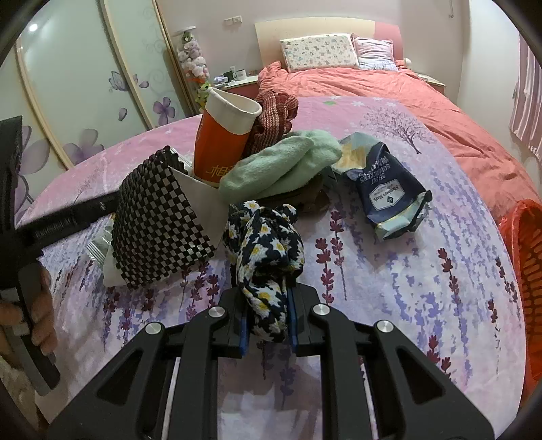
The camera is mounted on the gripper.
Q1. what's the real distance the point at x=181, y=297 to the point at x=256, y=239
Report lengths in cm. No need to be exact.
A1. Around 8 centimeters.

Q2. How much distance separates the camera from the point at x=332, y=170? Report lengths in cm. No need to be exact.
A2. That's 14 centimeters.

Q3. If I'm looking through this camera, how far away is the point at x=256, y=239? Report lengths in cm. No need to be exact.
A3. It's about 9 centimeters away.

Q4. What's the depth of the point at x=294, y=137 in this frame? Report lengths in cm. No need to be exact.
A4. Approximately 13 centimeters.

